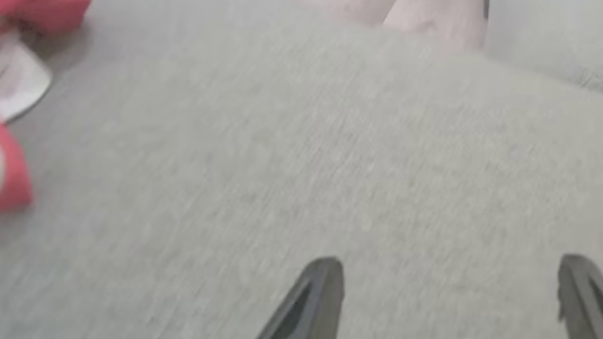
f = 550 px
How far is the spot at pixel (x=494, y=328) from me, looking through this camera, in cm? That's 16.5 cm.
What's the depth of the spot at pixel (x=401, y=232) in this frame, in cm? It's 19.9 cm away.
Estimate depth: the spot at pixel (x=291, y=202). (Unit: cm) Its depth is about 20.8 cm.
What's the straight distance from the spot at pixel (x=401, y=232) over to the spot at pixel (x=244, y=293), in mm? 61 mm
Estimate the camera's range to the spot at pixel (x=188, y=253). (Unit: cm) Depth: 18.3 cm.
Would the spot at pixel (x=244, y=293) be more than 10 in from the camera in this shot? No.
